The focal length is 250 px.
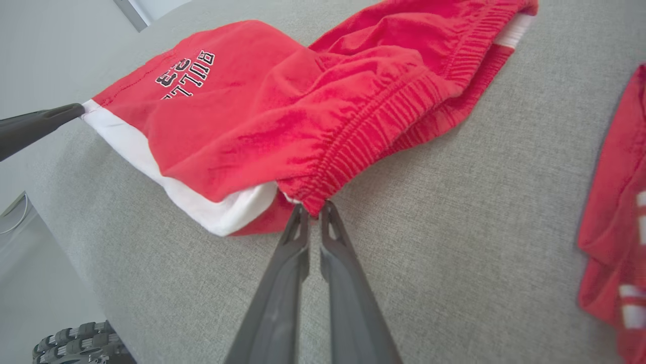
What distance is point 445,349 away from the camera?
0.335 feet

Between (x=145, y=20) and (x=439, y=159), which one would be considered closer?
(x=439, y=159)

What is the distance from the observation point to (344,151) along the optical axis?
0.333 feet

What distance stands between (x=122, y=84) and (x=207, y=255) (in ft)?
0.647

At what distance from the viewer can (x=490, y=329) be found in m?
0.100

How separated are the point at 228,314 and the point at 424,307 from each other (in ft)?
0.347

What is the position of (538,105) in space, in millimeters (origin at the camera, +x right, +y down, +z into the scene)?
(126, -44, 139)

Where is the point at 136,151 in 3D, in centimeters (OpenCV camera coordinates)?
(-13.4, -2.1, 17.4)

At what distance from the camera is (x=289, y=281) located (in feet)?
0.217

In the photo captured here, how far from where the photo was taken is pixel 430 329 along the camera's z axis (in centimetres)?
10.6

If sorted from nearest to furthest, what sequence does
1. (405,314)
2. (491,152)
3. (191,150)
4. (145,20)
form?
(405,314) < (491,152) < (191,150) < (145,20)

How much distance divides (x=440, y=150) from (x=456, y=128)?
19mm

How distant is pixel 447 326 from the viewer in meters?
0.105

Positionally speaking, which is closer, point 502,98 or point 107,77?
point 502,98

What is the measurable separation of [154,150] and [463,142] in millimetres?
193

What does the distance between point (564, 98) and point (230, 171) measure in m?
0.192

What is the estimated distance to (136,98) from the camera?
0.686ft

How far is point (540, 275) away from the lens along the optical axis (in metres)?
0.102

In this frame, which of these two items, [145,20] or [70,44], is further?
[145,20]

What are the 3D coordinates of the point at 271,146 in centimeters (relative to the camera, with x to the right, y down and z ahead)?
(-2.3, -1.6, 11.3)

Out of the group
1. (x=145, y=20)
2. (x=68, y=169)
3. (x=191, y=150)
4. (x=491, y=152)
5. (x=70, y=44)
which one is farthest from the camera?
(x=145, y=20)

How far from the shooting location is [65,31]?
2.265 feet

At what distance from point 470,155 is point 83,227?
0.322 metres
